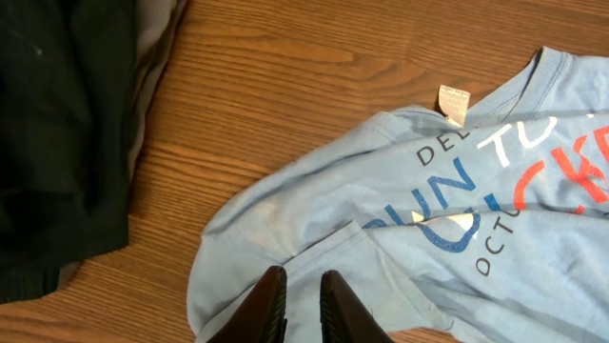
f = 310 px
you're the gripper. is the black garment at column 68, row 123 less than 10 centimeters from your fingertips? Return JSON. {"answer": false}
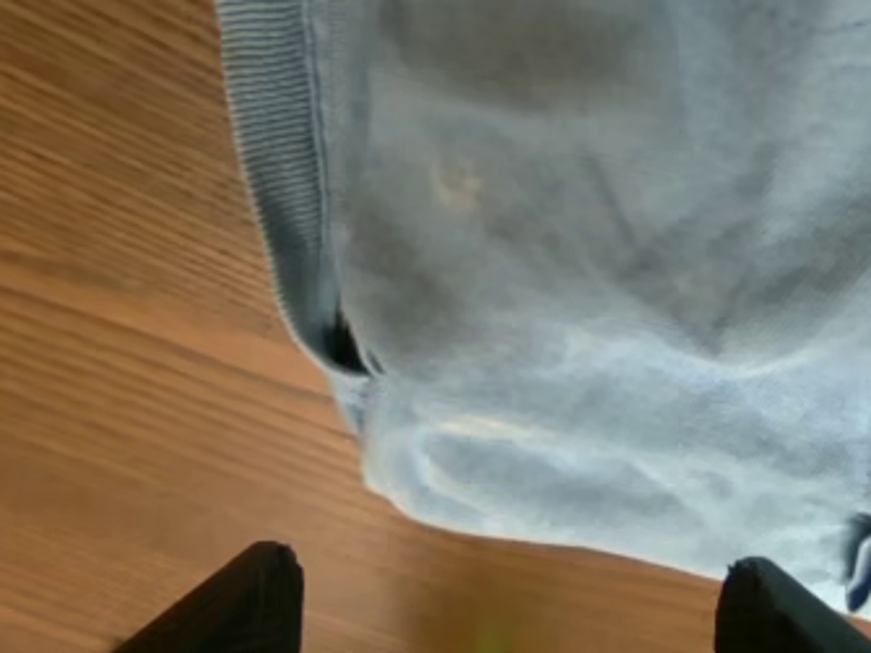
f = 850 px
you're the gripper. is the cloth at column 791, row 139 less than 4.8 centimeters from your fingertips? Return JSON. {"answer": false}
